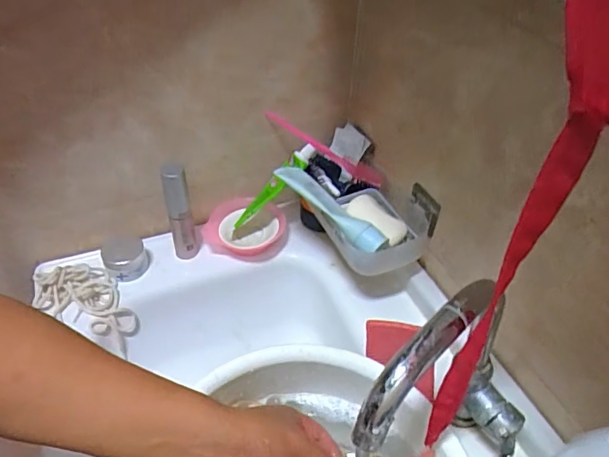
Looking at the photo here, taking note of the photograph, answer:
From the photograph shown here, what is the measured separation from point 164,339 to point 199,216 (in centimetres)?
18.5

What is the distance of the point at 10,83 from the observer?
55.4cm

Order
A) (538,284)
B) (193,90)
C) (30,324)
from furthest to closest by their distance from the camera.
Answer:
(193,90), (538,284), (30,324)

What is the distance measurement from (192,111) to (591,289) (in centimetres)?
50.5

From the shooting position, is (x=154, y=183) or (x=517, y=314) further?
(x=154, y=183)

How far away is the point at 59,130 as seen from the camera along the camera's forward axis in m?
0.611

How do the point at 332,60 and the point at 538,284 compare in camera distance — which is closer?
the point at 538,284

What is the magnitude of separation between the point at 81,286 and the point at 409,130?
48.4 centimetres

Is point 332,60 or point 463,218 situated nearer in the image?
point 463,218

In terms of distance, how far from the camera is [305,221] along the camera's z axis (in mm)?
775

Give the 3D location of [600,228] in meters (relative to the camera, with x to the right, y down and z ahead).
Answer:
(0.245, 0.000, 0.419)

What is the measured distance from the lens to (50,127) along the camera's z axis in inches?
23.83

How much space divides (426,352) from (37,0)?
1.594 feet

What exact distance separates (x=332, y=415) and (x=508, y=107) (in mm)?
384

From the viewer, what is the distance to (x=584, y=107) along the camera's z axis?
0.243m

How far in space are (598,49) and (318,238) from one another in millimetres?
562

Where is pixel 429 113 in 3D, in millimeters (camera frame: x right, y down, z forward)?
(148, -136, 592)

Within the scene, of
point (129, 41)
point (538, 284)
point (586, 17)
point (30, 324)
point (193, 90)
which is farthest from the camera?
point (193, 90)

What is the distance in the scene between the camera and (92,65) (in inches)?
22.28

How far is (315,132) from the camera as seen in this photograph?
753 mm

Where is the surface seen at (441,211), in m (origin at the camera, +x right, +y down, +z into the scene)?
(0.165, -0.021, 0.608)

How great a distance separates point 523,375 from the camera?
0.551 m

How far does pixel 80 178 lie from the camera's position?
65.4cm
